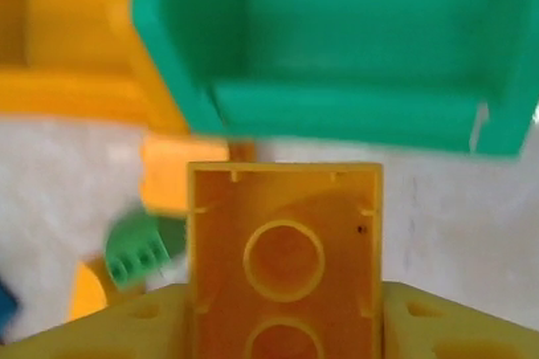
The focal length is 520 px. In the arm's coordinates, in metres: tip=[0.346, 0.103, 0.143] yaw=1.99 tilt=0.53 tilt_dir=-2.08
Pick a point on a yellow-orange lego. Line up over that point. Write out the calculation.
Yellow-orange lego: at (285, 235)
Where the gripper would land: (279, 311)
Gap right in the picture ≈ 0.002 m
Gap up in the picture ≈ 0.014 m
Picture right, in the arm's axes = (cos(yaw), sin(yaw)) = (cos(1.99), sin(1.99)) = (-0.407, 0.913)
Picture up, in the arm's axes = (-sin(yaw), cos(yaw)) = (-0.913, -0.407)
Move = gap right * picture right + gap up * picture up = 0.002 * (-0.407, 0.913) + 0.014 * (-0.913, -0.407) = (-0.014, -0.004) m
Target = tip + move = (0.346, 0.103) + (-0.014, -0.004) = (0.332, 0.099) m
Length of the move = sqrt((-0.014)^2 + (-0.004)^2) = 0.015 m
Lined up to begin with (within 0.02 m)? 0.015 < 0.02, so yes
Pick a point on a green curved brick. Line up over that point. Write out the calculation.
Green curved brick: at (145, 241)
Where the gripper would land: (279, 311)
Gap right in the picture ≈ -0.095 m
Gap up in the picture ≈ -0.023 m, after correcting for the viewing angle (in raw pixels, the point is above the landing spot)
Picture right, in the arm's axes = (cos(yaw), sin(yaw)) = (cos(1.99), sin(1.99)) = (-0.407, 0.913)
Picture up, in the arm's axes = (-sin(yaw), cos(yaw)) = (-0.913, -0.407)
Move = gap right * picture right + gap up * picture up = -0.095 * (-0.407, 0.913) + (-0.023) * (-0.913, -0.407) = (0.060, -0.077) m
Target = tip + move = (0.346, 0.103) + (0.060, -0.077) = (0.406, 0.026) m
Length of the move = sqrt(0.060^2 + (-0.077)^2) = 0.098 m
Lined up to begin with (within 0.02 m)? 0.098 >= 0.02, so no
